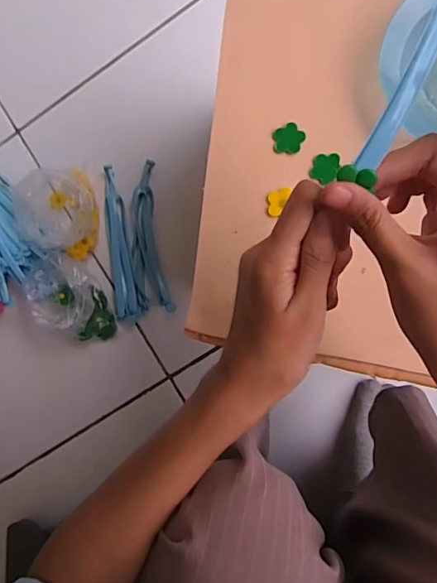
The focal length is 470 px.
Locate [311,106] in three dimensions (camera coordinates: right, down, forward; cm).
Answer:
(7.0, -13.9, 34.8)

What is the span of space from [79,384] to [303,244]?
49.5 centimetres

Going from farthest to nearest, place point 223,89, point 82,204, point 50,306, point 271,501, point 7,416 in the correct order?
point 7,416 → point 50,306 → point 82,204 → point 223,89 → point 271,501

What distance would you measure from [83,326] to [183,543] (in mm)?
365

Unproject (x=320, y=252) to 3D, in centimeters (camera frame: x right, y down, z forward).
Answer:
(5.0, -1.9, 22.8)

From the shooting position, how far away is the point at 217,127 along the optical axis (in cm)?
35.9

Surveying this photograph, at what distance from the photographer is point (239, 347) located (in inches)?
9.76

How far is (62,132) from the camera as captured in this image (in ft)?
2.114

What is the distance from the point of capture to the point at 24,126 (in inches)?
25.04

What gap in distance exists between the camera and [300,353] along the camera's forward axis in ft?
0.788

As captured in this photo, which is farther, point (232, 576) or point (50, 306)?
point (50, 306)

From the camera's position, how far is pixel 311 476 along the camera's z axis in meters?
0.577

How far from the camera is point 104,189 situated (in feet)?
2.043

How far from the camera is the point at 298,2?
345 mm

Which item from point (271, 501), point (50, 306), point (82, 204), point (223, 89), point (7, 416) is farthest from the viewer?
point (7, 416)

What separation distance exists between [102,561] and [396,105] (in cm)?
28.8

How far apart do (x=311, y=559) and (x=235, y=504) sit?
0.047 meters

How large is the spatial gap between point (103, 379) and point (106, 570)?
1.241 ft

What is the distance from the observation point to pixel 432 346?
210 mm

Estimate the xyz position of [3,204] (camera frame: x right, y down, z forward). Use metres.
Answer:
(-0.277, -0.112, 0.592)

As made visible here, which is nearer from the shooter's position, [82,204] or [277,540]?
[277,540]

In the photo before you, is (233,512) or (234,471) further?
(234,471)
